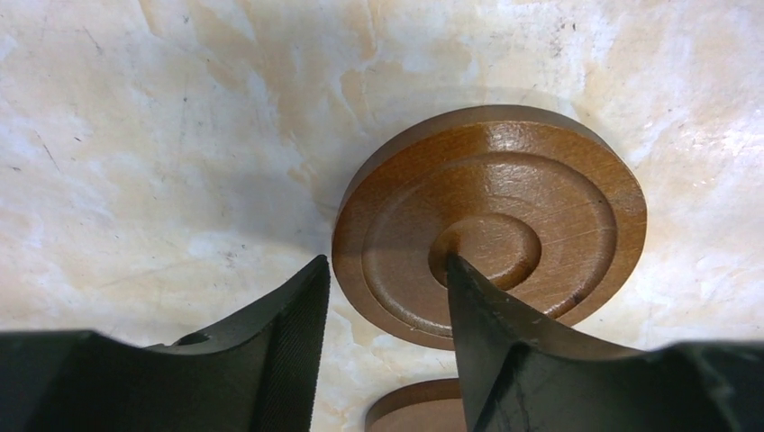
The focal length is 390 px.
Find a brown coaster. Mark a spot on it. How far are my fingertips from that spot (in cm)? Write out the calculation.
Where the fingertips would meet: pixel (388, 266), depth ≈ 14.9 cm
Brown coaster: pixel (497, 184), depth ≈ 12.4 cm
Ahead = object depth − fingertip depth = 12.4 − 14.9 = -2.5 cm
Right of the fingertips ≈ 3.5 cm
Down from the fingertips ≈ -2.9 cm
Total distance = √(ahead² + right² + down²) = √((-2.5)² + 3.5² + (-2.9)²) = 5.2 cm
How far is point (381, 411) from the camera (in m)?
0.217
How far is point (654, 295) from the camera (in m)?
0.164
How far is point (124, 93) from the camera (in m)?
0.118
